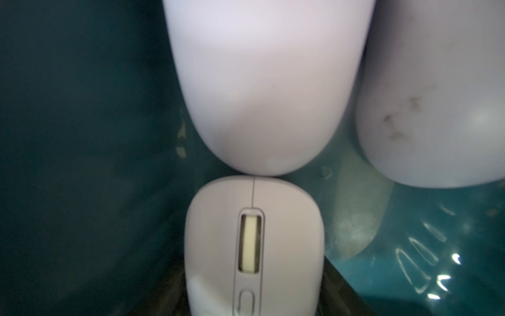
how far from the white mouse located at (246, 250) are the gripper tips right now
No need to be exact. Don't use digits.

thirty-four millimetres

